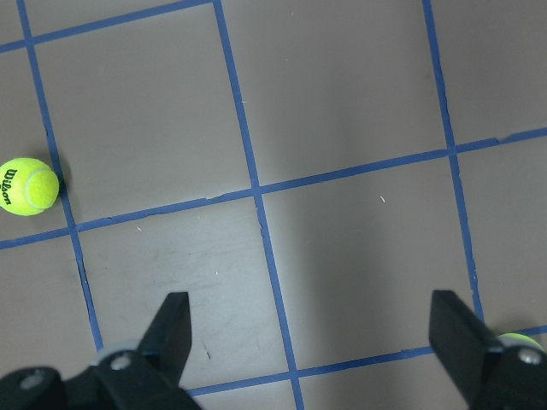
Camera-to-surface at (365, 61) range in m? Number only.
Answer: 0.468
What's the depth to the surface at (318, 19) in m? Number only.
Answer: 0.466
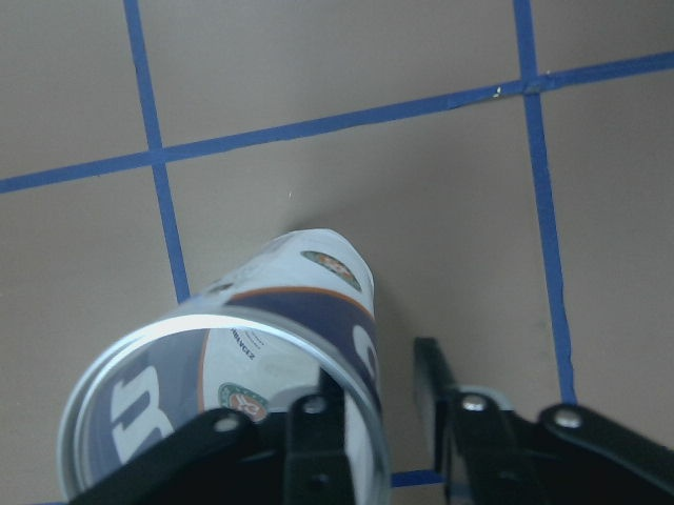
Camera-to-surface at (275, 178) range in m? Number only.
Answer: 0.319
What's the depth to the surface at (491, 65) in m? Number only.
Answer: 0.297
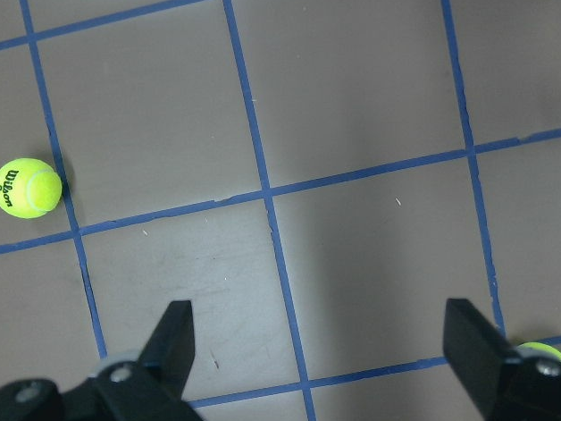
Camera-to-surface at (540, 304) range in m? Number only.
Answer: 0.477
What's the depth to the surface at (117, 354) in m? Number only.
Answer: 0.515
